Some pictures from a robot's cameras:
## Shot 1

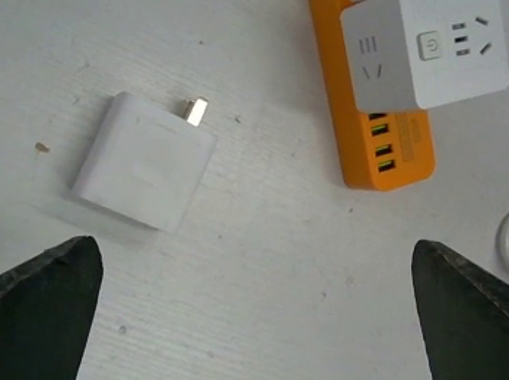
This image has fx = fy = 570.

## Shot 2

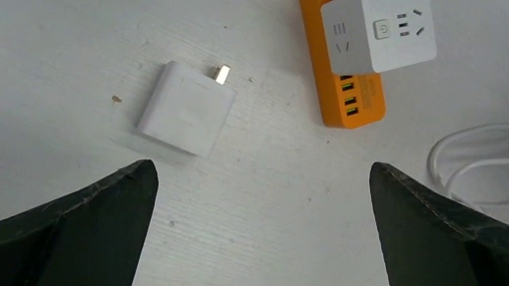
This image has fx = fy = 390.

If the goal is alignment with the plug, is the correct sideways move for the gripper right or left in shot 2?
right
